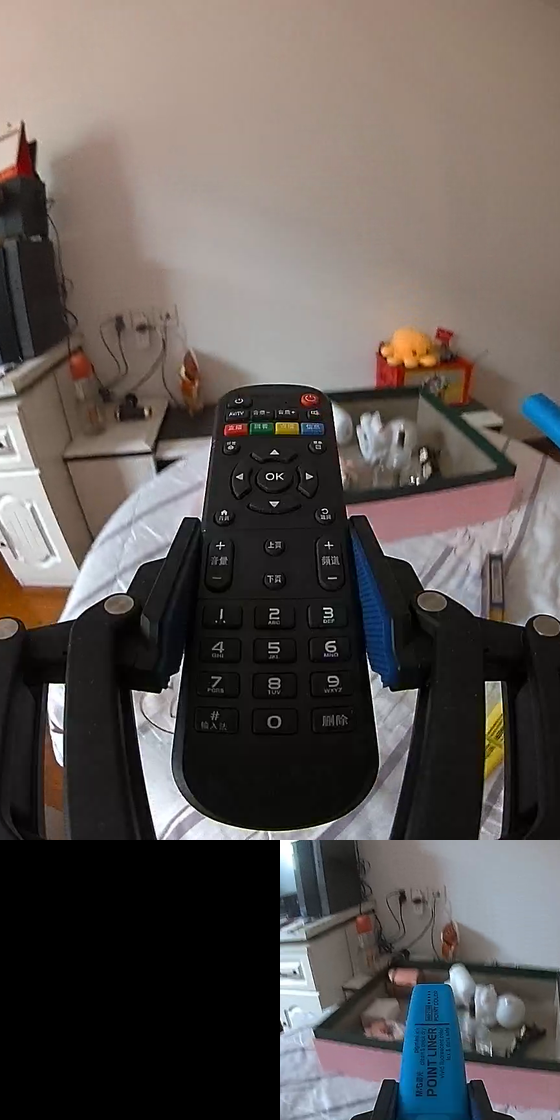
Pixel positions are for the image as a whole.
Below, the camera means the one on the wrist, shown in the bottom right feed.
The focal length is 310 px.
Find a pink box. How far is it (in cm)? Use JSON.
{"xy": [520, 1080], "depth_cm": 27.3}
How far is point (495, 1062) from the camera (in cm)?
27.4
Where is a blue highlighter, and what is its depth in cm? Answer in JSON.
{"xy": [434, 1040], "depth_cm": 12.4}
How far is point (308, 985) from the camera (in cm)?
114.0
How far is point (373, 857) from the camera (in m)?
1.345
